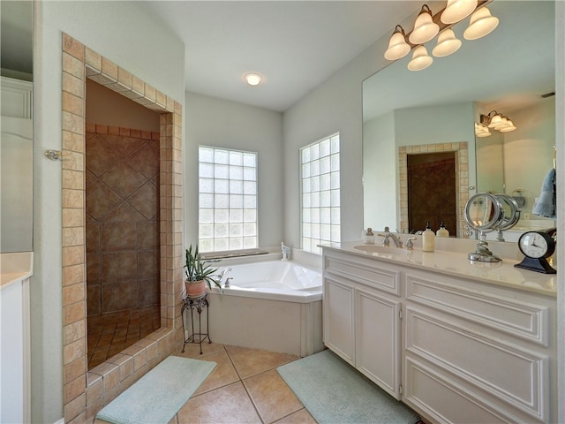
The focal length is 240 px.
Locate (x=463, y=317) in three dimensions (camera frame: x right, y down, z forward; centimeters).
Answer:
(84, 49, 110)

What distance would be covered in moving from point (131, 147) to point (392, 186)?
2894 mm

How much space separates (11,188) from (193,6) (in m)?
1.70

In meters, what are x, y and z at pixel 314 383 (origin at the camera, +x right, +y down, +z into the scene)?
(0.23, 1.23, 1.70)

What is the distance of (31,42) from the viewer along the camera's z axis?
4.03 feet

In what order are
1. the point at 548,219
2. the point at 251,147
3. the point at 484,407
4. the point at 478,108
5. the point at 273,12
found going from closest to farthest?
1. the point at 484,407
2. the point at 548,219
3. the point at 478,108
4. the point at 273,12
5. the point at 251,147

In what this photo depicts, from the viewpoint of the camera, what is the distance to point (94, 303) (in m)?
2.61

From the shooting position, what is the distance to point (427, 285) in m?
1.26

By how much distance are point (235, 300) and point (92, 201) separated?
1.96 meters

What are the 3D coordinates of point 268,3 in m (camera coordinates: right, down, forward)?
(-0.10, -1.54, 1.75)

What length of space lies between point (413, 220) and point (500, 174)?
0.63 meters

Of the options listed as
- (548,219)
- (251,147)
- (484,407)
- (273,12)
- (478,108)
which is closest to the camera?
(484,407)

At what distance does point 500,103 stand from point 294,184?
2.35 metres

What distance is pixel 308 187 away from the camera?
3.26m

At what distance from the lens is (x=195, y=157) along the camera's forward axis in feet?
10.0

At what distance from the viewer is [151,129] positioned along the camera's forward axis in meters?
2.92

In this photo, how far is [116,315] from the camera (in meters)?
2.63

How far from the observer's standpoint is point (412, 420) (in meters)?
1.40

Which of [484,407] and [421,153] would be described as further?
[421,153]

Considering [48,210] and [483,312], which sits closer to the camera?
[483,312]

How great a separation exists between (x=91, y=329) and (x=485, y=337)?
3.09 meters

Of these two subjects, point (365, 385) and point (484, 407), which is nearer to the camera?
point (484, 407)

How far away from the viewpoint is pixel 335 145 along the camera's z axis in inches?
108
